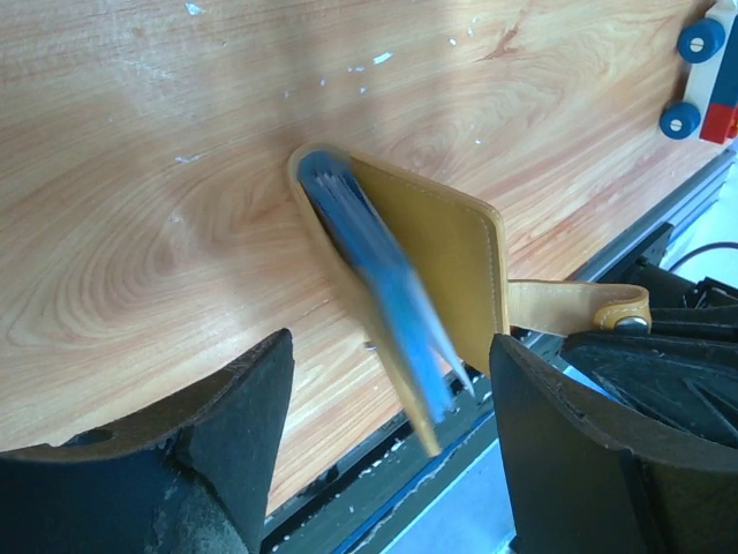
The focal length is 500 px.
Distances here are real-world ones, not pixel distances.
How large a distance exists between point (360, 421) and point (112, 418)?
0.471 ft

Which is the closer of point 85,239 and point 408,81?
point 85,239

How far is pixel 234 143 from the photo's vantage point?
156mm

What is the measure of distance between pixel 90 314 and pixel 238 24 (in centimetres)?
9.4

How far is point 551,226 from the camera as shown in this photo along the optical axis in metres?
0.342

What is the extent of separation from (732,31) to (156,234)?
39.3 cm

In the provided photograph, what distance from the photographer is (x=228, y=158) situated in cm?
15.7

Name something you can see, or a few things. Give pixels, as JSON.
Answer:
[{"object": "blue pockets", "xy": [376, 266]}]

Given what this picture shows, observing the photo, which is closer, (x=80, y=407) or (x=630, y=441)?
(x=630, y=441)

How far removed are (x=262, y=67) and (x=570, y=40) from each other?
18.0cm

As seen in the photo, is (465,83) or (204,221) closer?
(204,221)

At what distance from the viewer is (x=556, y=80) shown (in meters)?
0.261

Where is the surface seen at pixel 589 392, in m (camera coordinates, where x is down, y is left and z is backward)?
(0.023, -0.043, -0.095)

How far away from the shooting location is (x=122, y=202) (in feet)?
0.465

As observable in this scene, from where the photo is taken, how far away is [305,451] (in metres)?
0.260

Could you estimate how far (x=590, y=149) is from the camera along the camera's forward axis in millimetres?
328

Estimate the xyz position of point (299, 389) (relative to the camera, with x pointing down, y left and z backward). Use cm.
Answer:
(5.2, 3.2, -23.3)

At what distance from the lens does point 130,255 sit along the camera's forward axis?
0.493 feet
